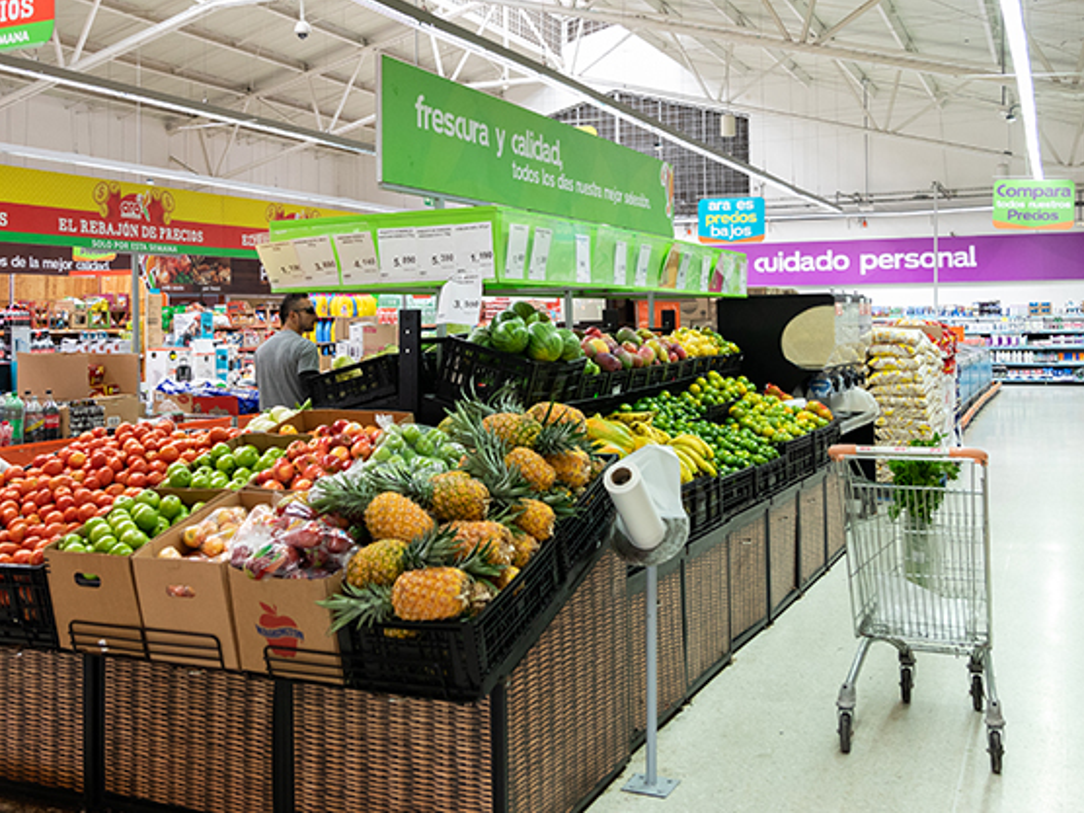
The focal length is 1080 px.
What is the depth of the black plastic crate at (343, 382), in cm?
429.7
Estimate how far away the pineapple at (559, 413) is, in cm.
337.1
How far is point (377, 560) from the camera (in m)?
2.553
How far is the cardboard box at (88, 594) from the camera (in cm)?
284.8
